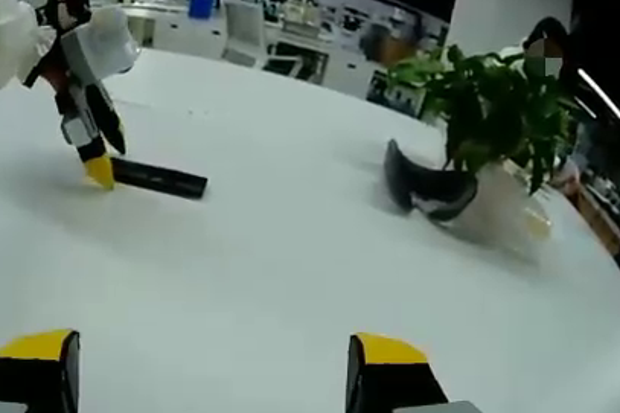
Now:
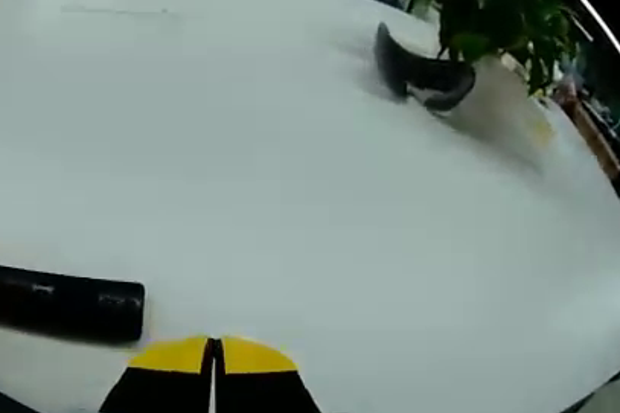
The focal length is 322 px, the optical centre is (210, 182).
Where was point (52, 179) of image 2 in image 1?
[77, 264]
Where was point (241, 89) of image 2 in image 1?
[259, 201]
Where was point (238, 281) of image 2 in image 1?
[244, 379]
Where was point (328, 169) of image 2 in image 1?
[333, 282]
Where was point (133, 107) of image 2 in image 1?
[158, 208]
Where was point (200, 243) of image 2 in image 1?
[211, 342]
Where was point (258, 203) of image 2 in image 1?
[267, 311]
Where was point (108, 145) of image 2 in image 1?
[133, 242]
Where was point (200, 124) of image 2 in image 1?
[219, 232]
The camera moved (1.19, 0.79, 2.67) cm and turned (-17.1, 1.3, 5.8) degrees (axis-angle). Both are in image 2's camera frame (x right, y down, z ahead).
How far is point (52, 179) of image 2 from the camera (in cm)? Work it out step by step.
Same point in image 1: (77, 264)
Lens distortion: too large to triangulate
Depth by eye ≈ 25.6 cm
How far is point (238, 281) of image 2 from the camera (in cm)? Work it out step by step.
Same point in image 1: (244, 379)
Lens distortion: too large to triangulate
Depth by eye ≈ 21.4 cm
